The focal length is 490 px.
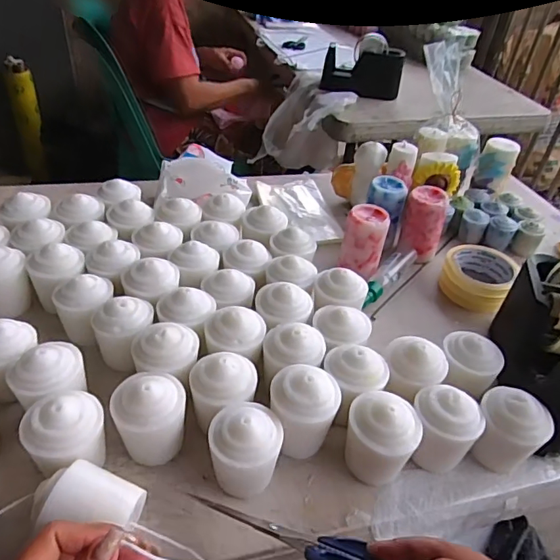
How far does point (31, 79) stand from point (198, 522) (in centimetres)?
203.6

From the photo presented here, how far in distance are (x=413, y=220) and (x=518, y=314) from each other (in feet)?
0.647

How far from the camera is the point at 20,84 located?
189.3 cm

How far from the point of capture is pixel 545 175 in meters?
2.310

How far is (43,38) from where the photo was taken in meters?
1.953

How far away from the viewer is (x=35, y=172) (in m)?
1.989

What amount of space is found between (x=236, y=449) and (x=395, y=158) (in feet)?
1.692

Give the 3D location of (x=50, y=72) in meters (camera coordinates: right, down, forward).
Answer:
(-0.953, -0.863, 2.025)

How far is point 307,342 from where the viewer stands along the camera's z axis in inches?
17.60

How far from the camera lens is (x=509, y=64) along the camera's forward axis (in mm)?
2325

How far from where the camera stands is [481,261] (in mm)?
662

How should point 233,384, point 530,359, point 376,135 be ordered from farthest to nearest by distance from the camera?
point 376,135 > point 530,359 > point 233,384

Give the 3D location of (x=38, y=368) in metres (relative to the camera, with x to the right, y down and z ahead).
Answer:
(-0.196, 0.072, 0.395)

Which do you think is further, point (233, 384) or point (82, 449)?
point (233, 384)

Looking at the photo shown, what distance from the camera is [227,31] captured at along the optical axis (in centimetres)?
208.9

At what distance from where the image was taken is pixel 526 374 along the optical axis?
48.4cm

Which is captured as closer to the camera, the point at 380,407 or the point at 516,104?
the point at 380,407

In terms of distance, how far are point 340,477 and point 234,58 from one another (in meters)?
1.439

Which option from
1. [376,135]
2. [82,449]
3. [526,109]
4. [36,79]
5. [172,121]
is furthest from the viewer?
[36,79]

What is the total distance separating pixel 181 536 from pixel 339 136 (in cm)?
95.9

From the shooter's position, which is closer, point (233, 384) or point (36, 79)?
point (233, 384)

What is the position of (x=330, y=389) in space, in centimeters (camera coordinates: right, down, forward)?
(4.2, 9.1, 40.4)

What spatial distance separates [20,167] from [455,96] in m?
1.867
